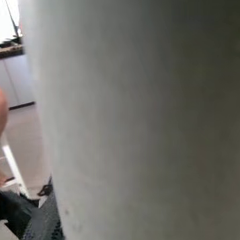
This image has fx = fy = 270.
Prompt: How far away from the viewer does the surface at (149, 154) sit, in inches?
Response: That's 1.8 in.

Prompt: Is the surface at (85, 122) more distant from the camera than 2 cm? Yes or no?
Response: Yes.

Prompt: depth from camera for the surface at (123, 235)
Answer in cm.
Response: Estimated at 5.3 cm.

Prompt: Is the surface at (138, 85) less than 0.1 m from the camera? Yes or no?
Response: Yes.

